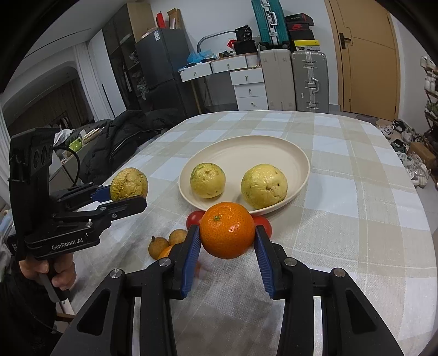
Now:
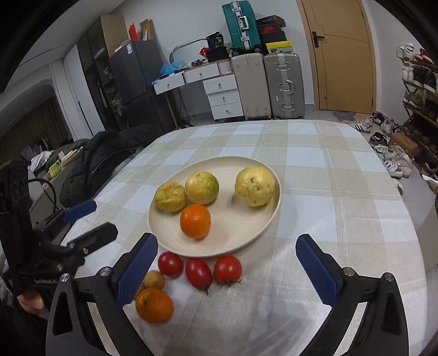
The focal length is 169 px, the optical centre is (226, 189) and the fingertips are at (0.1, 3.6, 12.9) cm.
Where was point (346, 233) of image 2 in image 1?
[367, 212]
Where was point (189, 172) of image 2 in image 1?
[221, 146]
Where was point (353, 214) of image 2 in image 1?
[373, 197]
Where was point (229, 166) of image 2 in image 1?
[260, 145]
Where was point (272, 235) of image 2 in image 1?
[299, 205]
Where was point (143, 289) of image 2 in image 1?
[167, 246]
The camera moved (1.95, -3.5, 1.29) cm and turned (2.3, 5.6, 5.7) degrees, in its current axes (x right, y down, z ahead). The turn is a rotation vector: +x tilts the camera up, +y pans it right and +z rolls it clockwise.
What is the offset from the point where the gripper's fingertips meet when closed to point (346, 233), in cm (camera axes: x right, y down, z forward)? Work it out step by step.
Same point in image 1: (367, 212)
Lens distortion: too large to triangulate
Depth: about 16.2 cm
Right of the camera: about 14.7 cm
Down from the camera: about 5.3 cm
From the fingertips = (right, down, depth) - fingertips = (14.7, 5.3, 16.2) - (0.1, 3.6, 12.9) = (14.6, 1.7, 3.3) cm
Would the fingertips close on that exact spot? no
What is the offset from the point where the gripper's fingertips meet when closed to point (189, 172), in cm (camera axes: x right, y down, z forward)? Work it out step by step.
Same point in image 1: (221, 146)
Lens distortion: small
Corrected for the turn = (221, 146) rotated by (-2.3, -5.6, -5.7) degrees = (201, 154)
Disparity in y = 154 - 172 = -18 px
Pixels from centre = 154 - 189 = -35 px
Depth = (focal length * move down - pixels from centre * move ahead) / disparity = (169 * (-3.5) - (-35) * 1.29) / (-18) = (-591.5 - (-45.15)) / (-18) = -546.35 / (-18) = 30.4 cm
Right of the camera: about -6.8 cm
Down from the camera: about -3.2 cm
From the fingertips = (right, down, depth) - fingertips = (-6.8, -3.2, 30.4) - (0.1, 3.6, 12.9) = (-6.9, -6.8, 17.5) cm
Would the fingertips close on that exact spot? no
